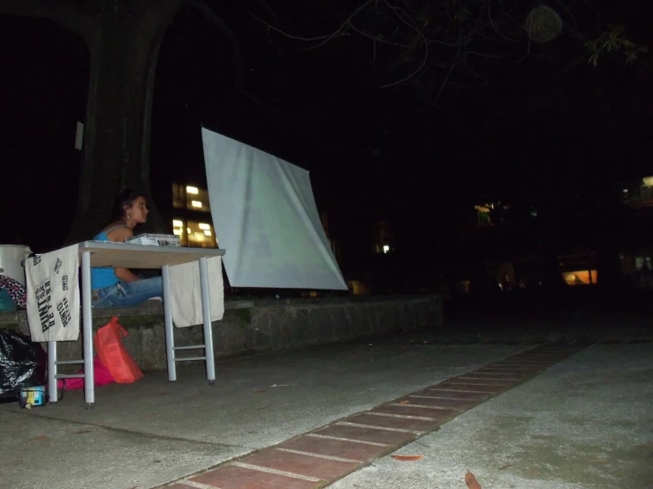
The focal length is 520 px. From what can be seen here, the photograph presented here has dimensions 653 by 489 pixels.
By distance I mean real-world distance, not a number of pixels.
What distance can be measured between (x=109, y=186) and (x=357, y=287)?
3068 cm

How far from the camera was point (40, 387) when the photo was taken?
3.34 m

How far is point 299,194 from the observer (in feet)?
19.3

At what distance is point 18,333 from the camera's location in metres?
3.59

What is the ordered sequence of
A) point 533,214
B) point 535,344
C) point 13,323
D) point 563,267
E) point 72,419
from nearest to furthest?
point 72,419
point 13,323
point 535,344
point 533,214
point 563,267

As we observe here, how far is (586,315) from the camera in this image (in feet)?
33.1

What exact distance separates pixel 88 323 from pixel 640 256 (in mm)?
43488

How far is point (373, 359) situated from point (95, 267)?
2.62m

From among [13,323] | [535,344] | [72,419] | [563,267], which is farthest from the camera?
[563,267]

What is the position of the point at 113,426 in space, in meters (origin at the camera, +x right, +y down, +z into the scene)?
(-1.15, 0.99, 2.80)

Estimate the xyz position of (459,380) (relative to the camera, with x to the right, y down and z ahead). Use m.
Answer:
(0.93, 0.96, 3.64)

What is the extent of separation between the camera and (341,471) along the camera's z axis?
1.96m

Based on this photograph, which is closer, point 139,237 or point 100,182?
point 139,237

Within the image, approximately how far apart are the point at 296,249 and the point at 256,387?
1.99 m

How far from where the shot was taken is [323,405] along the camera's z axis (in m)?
3.12

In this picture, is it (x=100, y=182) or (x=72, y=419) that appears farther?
(x=100, y=182)

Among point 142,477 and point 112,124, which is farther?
point 112,124

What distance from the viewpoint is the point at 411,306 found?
894cm

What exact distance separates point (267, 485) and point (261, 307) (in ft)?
13.0

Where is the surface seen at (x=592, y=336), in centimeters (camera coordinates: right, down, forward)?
(311, 108, 606)

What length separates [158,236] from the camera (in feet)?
11.8

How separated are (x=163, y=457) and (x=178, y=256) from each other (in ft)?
6.02

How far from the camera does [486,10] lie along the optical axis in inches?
272
